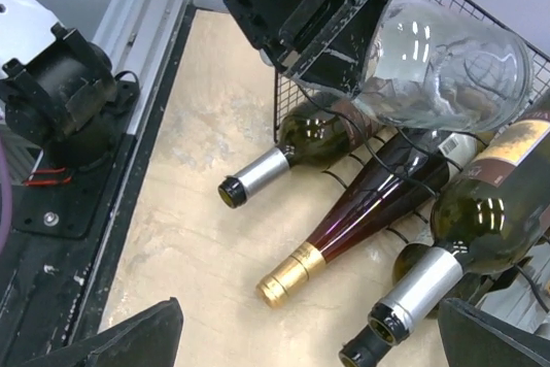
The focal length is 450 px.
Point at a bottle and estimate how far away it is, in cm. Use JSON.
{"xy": [501, 202], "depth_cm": 30.6}
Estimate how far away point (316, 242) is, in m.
0.411
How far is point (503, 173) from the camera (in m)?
0.316
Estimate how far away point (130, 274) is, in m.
0.429
